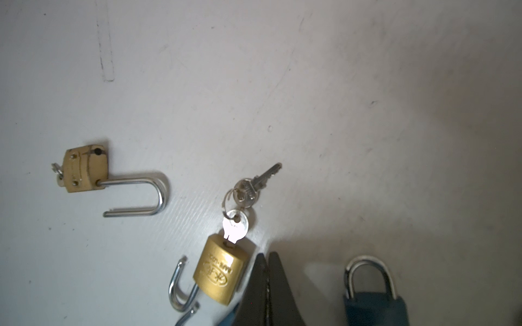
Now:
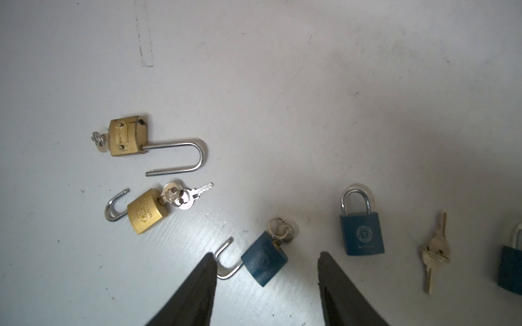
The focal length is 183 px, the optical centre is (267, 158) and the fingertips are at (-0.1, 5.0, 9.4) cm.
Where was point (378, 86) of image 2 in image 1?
[408, 89]
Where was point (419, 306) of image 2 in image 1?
out of view
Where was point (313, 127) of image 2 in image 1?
[305, 156]
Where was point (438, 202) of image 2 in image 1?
out of view
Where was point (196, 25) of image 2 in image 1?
[159, 24]
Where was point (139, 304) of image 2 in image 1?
out of view
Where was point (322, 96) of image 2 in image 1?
[318, 110]
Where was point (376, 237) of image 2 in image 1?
out of view
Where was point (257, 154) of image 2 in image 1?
[229, 194]
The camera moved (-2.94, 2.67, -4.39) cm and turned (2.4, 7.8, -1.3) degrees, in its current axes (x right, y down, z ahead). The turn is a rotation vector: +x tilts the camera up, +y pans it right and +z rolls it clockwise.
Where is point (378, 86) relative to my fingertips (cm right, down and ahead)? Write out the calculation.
In image 1: (408, 89)
Lens distortion: small, but non-square pixels can throw off triangulation
Estimated depth ≈ 14.3 cm
Right of the camera ≈ 8.6 cm
Down from the camera ≈ -5.3 cm
Offset = (right, down, depth) − fingertips = (8.6, -5.3, 14.3) − (-0.1, 5.0, 9.4) = (8.7, -10.3, 4.9) cm
Would closing now pinch that exact spot? no
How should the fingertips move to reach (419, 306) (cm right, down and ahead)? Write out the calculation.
In image 1: out of view, so can't triangulate
Estimated depth ≈ 12.2 cm
Right of the camera ≈ 10.1 cm
Down from the camera ≈ 9.3 cm
Offset = (right, down, depth) − fingertips = (10.1, 9.3, 12.2) − (-0.1, 5.0, 9.4) = (10.2, 4.3, 2.8) cm
Would closing now pinch that exact spot? no
